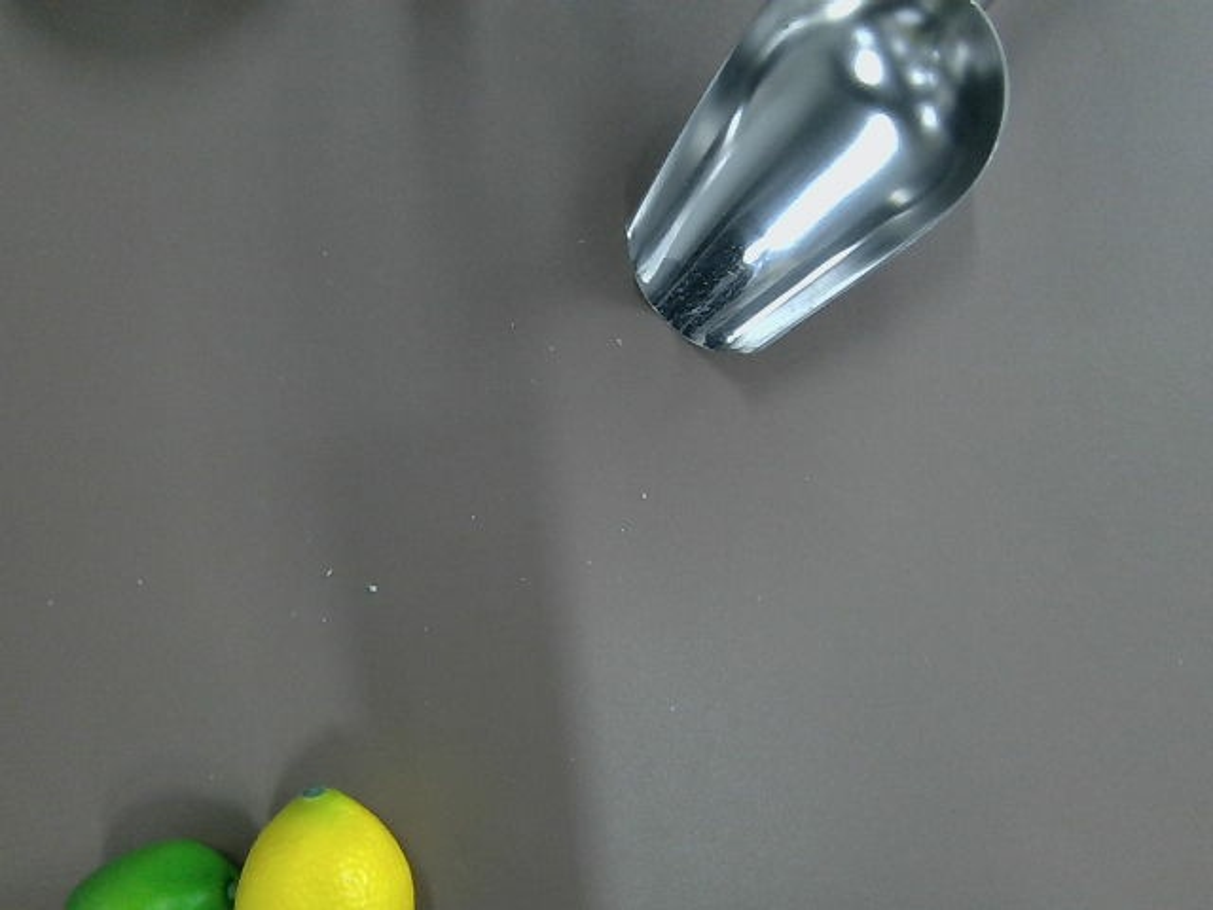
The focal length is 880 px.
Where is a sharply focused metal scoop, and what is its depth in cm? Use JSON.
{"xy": [848, 122], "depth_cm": 31.7}
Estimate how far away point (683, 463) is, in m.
0.353
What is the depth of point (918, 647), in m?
0.349
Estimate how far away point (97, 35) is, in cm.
36.4
